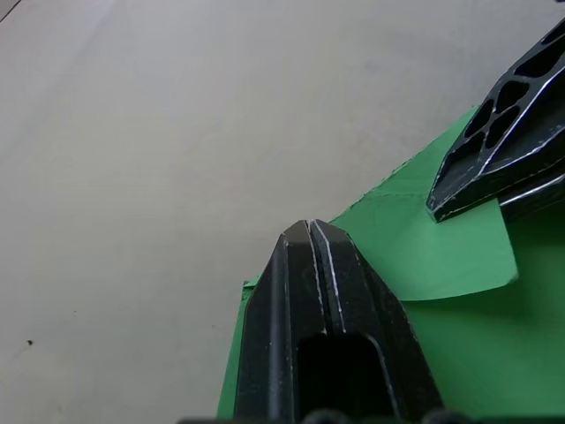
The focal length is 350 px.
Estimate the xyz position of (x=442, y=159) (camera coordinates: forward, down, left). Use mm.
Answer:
(109, -16, -50)

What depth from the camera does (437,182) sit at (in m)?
0.098

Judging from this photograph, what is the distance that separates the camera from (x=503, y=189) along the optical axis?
0.083m

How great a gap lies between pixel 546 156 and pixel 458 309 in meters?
0.040

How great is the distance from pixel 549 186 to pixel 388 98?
6.8 cm

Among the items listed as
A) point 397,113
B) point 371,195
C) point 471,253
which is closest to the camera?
point 471,253

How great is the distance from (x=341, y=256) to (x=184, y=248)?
0.187 ft

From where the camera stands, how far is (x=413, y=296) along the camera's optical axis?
0.086 m

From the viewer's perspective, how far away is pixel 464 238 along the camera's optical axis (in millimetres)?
88

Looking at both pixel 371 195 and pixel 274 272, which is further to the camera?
pixel 371 195

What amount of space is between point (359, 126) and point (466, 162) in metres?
0.044

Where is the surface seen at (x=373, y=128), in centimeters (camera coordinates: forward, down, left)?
(12.6, -3.0, -3.3)

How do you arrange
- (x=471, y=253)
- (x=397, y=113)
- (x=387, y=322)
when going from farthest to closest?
(x=397, y=113), (x=471, y=253), (x=387, y=322)

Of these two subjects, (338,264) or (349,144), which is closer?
(338,264)

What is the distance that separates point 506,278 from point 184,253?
85 millimetres

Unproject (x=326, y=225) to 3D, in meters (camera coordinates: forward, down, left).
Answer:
(0.087, 0.004, -0.011)

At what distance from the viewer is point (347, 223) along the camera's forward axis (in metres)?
0.101

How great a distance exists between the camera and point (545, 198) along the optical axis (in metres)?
0.082

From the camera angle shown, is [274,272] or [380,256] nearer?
[274,272]

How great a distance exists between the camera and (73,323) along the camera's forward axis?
10.0 cm

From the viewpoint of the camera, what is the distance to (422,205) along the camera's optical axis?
3.94 inches

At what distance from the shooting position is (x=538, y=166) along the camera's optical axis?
7.9 centimetres
